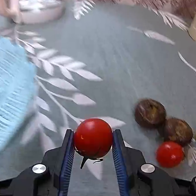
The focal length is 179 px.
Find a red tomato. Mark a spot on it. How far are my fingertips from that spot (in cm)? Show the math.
Where the fingertips would meet: at (91, 137), depth: about 13.1 cm
Red tomato: at (92, 137), depth: about 11.6 cm
Forward = object depth - fingertip depth = 11.6 - 13.1 = -1.5 cm
Right of the fingertips: about 0.0 cm
Down from the fingertips: about -0.4 cm
Total distance = sqrt(forward^2 + right^2 + down^2) = sqrt((-1.5)^2 + 0.0^2 + (-0.4)^2) = 1.6 cm
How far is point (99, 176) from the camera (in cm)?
16.1
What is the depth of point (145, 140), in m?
0.196
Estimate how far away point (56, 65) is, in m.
0.276
